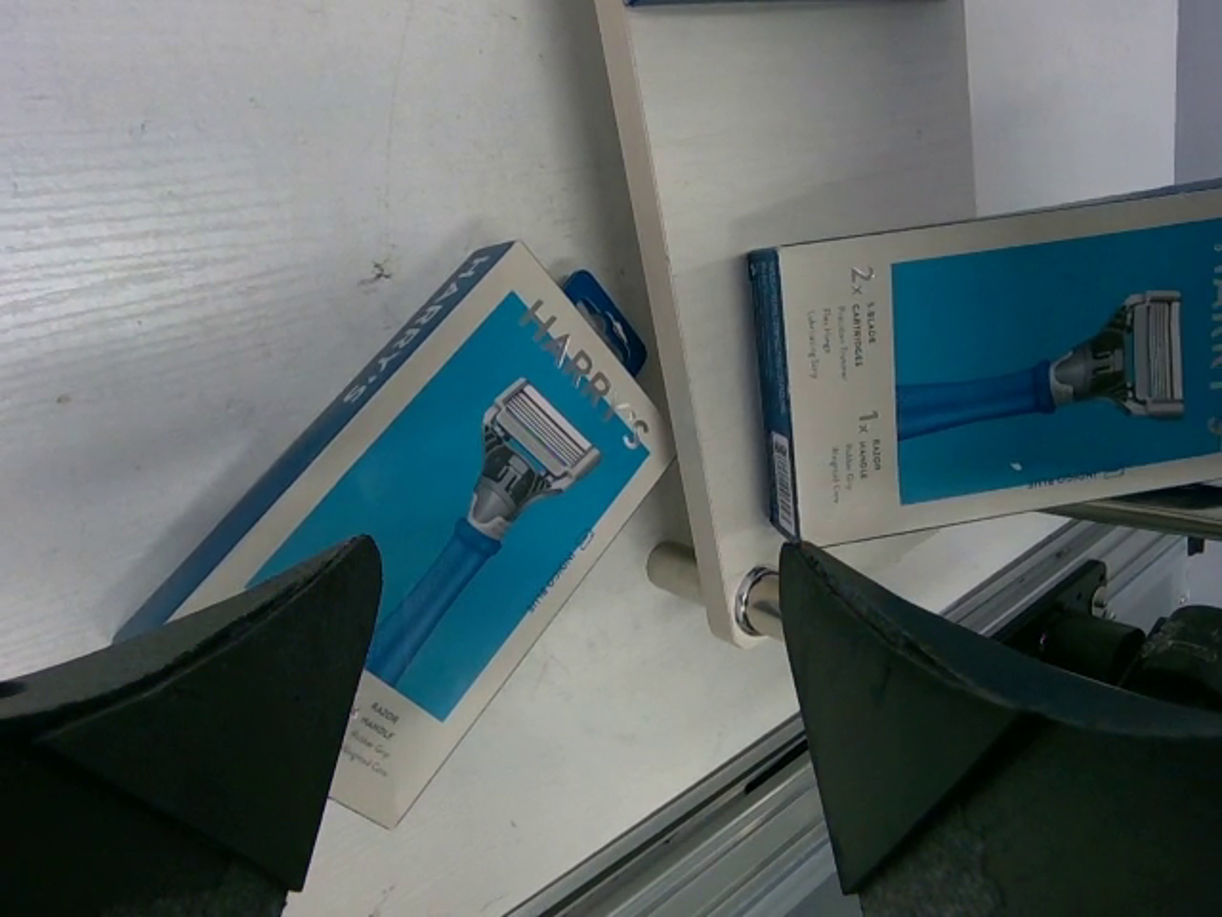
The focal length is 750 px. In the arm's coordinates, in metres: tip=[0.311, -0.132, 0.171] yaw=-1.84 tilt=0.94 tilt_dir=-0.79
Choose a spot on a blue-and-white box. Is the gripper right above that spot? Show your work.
Blue-and-white box: pixel (493, 447)
Going straight down, the gripper lands at: (386, 482)
Gap right in the picture ~ 0.040 m
Gap up in the picture ~ 0.010 m
Picture right, in the arm's axes = (cos(yaw), sin(yaw)) = (cos(-1.84), sin(-1.84)) = (-0.266, -0.964)
Picture up, in the arm's axes = (-sin(yaw), cos(yaw)) = (0.964, -0.266)
Move = gap right * picture right + gap up * picture up = 0.040 * (-0.266, -0.964) + 0.010 * (0.964, -0.266) = (-0.001, -0.041) m
Goal = tip + move = (0.311, -0.132) + (-0.001, -0.041) = (0.310, -0.173) m
Distance to move = sqrt((-0.001)**2 + (-0.041)**2) = 0.041 m
Lined up (within 0.02 m)? 0.041 >= 0.02, so no
